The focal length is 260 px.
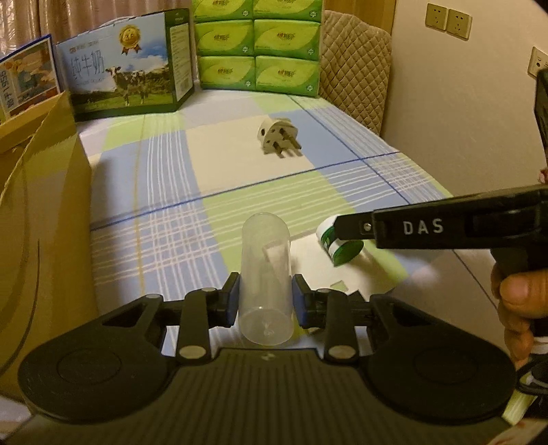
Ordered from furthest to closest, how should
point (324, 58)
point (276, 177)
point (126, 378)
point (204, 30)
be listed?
1. point (324, 58)
2. point (204, 30)
3. point (276, 177)
4. point (126, 378)

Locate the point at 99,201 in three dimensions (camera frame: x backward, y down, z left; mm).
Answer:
(-265, -19, 206)

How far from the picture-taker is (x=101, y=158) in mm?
330

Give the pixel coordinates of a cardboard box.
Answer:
[45, 212]

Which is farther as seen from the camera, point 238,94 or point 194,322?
point 238,94

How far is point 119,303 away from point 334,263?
18.9 centimetres

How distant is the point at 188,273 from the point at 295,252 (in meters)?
0.096

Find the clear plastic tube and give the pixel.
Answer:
(265,274)

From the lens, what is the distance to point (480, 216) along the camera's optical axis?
7.4cm

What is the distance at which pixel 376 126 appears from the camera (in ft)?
2.705

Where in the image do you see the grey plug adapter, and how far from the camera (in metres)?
(279,135), 0.320 metres

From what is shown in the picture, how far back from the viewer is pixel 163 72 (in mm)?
373

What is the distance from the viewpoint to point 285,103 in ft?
1.534

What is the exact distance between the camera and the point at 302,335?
6.59 inches

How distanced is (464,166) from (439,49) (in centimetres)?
39.4

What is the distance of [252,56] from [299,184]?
33.3 centimetres

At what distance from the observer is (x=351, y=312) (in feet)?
0.272

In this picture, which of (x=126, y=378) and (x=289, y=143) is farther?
(x=289, y=143)

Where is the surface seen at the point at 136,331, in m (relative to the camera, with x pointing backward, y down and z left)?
(-0.065, 0.035, 0.040)

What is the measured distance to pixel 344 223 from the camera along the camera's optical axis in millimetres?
178
